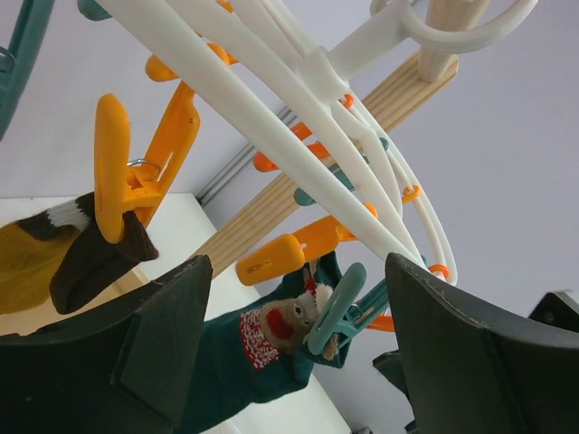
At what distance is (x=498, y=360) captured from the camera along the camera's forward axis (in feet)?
0.209

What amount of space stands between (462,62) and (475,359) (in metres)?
0.795

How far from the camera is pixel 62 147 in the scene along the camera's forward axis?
0.524 meters

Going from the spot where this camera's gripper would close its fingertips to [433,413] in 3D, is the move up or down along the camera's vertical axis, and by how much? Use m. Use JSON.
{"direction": "down", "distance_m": 0.034}

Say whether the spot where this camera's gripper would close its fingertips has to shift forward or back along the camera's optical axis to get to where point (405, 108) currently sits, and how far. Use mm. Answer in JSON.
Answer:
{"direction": "forward", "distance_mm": 229}

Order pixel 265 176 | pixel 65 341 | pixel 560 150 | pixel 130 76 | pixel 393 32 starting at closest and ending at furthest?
pixel 65 341 < pixel 393 32 < pixel 130 76 < pixel 560 150 < pixel 265 176

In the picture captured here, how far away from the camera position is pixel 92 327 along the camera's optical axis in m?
0.075

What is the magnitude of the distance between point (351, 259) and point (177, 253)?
1.312ft

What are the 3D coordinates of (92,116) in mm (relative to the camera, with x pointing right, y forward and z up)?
(-294, 510, 148)

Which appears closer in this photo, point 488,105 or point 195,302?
point 195,302

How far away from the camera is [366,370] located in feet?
2.810

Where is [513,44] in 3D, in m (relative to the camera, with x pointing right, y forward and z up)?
(0.428, 0.682, 0.338)

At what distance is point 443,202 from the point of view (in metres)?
0.754

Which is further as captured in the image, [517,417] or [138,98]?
[138,98]

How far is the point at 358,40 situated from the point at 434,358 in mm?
127

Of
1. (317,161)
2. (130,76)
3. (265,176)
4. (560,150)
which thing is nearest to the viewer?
(317,161)

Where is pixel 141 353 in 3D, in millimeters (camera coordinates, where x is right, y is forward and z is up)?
(-37, 85, -33)

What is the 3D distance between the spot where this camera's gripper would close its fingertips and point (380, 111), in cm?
28.8

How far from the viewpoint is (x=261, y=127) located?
113 millimetres

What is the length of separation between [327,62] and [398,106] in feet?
0.829

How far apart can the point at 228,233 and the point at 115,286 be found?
248 millimetres

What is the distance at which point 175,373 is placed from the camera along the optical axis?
106 mm

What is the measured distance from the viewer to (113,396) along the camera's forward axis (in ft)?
0.237

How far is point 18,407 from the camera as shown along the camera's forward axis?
0.053 m

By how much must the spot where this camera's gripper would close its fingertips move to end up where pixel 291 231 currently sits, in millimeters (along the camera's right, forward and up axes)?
(-7, 761, -15)

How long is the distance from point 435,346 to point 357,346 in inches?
32.40
